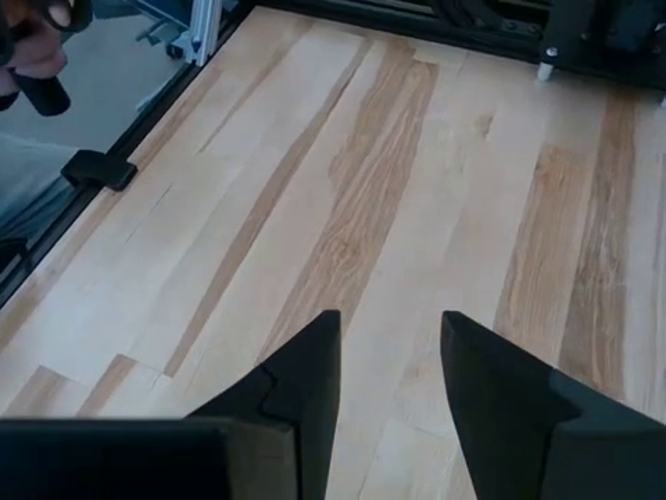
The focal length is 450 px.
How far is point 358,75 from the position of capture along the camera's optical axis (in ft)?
1.383

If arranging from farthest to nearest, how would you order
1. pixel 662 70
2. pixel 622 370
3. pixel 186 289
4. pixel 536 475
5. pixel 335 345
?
pixel 662 70, pixel 186 289, pixel 622 370, pixel 335 345, pixel 536 475

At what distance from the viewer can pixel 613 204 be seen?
0.330 metres

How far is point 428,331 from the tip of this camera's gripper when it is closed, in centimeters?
19.1

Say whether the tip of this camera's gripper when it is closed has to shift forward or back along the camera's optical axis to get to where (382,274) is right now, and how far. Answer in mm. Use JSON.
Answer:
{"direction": "forward", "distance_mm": 206}

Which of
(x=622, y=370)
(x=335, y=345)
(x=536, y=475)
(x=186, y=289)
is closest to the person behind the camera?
(x=536, y=475)

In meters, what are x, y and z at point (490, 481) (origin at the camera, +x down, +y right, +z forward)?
(0.039, 0.027, 0.075)

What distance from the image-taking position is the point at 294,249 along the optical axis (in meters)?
0.330

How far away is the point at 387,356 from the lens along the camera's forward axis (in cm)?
28.4

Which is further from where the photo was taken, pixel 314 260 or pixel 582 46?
pixel 582 46

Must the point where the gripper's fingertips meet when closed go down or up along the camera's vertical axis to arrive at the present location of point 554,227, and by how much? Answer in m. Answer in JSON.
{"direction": "up", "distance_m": 0.036}

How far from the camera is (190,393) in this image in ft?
0.924

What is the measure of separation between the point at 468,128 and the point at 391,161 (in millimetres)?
75

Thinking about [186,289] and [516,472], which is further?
[186,289]

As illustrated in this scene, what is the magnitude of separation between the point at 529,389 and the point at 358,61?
419 mm

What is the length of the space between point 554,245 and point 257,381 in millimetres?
301

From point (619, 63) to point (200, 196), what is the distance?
370 mm

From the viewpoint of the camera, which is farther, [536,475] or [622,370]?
[622,370]

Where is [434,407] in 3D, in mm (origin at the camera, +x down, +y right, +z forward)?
(94, 61, 266)

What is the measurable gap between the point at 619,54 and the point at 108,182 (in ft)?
1.449

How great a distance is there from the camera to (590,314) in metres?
0.288

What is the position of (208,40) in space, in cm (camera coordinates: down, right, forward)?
(-20.5, -12.1, 44.4)

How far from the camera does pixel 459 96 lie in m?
0.400

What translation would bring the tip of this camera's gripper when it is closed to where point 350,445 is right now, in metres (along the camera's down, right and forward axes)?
(0.094, -0.004, 0.150)

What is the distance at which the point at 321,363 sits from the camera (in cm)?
7.7

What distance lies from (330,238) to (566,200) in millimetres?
181

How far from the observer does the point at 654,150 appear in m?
0.353
